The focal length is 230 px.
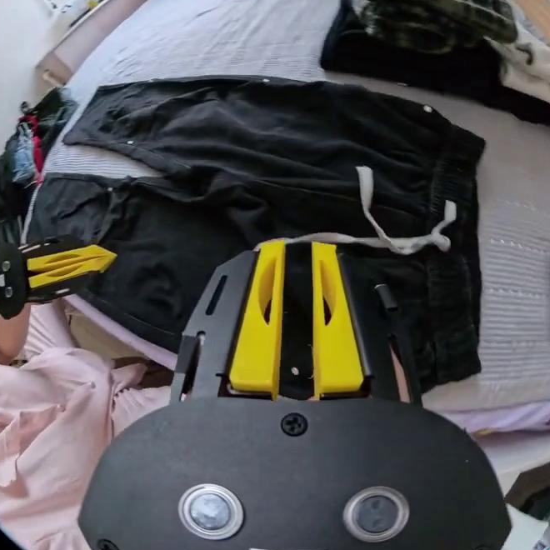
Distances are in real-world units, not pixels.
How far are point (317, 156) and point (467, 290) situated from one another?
0.819 ft

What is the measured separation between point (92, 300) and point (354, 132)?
52.4 centimetres

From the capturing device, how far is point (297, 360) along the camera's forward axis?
10.10 inches

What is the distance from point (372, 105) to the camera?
0.790 ft

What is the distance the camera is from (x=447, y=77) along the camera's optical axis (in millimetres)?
214

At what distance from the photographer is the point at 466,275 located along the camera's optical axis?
20.7 centimetres

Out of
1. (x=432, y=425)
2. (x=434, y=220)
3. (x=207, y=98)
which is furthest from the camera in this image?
(x=207, y=98)

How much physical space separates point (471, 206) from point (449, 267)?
0.09m

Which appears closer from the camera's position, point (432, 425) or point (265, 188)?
point (432, 425)

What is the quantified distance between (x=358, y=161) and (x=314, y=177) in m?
0.06

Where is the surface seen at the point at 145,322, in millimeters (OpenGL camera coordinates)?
(-199, -77, -331)

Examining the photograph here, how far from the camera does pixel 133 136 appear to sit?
0.40 meters

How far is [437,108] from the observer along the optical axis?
9.97 inches

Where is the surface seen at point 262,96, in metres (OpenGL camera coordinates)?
(-0.029, 0.297, -0.320)

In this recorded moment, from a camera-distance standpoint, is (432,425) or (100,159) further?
(100,159)

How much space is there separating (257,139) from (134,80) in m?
0.58

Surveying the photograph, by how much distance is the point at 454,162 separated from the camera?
8.38 inches

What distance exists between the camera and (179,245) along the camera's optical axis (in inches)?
12.57

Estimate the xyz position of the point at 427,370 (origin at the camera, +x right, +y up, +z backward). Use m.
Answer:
(0.161, -0.110, -0.211)

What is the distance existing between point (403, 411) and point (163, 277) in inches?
13.39

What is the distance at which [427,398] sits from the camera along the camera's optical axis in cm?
22.5

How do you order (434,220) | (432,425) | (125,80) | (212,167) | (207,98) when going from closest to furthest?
(432,425) < (434,220) < (212,167) < (207,98) < (125,80)

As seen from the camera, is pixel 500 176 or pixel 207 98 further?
pixel 207 98
